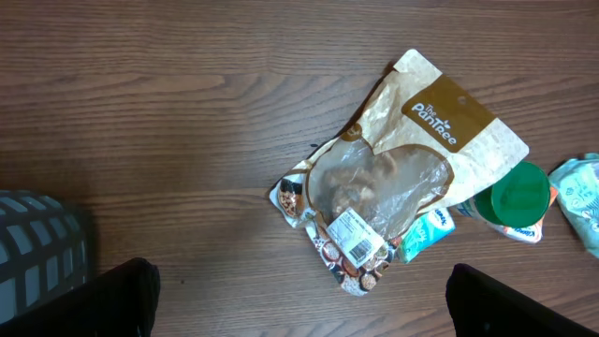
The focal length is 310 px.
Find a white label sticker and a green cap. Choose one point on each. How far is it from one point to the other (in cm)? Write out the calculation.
White label sticker: pixel (358, 241), depth ≈ 29.1 cm
Green cap: pixel (512, 202), depth ≈ 28.7 cm
Gap in the image plane ≈ 15.1 cm
Depth gap = 29.1 - 28.7 = 0.4 cm
Distance = √(gap in the image plane² + depth gap²) = √(15.1² + 0.4²) = 15.1 cm
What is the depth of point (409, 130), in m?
0.299
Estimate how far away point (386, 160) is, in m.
0.300
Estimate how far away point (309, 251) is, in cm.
34.4
